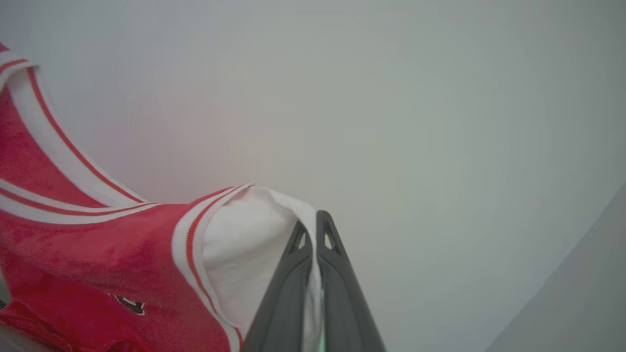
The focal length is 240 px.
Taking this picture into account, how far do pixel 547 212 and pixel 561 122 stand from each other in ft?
0.24

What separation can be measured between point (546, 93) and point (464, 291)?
0.18 metres

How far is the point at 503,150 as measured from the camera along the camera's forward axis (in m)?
0.19

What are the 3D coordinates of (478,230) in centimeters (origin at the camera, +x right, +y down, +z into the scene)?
(14.7, 3.3, 21.2)

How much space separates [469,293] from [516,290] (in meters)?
0.04

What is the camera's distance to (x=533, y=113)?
18.0 centimetres

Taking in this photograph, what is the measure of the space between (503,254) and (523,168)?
3.10 inches

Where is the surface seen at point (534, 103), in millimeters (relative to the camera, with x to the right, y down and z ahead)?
(168, -69, 177)

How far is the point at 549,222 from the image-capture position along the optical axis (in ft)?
0.65

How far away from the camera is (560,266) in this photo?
0.21 metres

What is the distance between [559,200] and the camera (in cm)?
19.1

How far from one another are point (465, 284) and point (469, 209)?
7.7 centimetres

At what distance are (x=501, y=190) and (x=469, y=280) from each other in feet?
0.30

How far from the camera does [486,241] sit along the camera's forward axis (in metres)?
0.21

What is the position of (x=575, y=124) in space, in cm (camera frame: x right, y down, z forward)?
(20.0, -5.3, 17.5)

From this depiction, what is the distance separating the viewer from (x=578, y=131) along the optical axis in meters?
0.18

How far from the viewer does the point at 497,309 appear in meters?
0.23

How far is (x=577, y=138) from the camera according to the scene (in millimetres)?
177
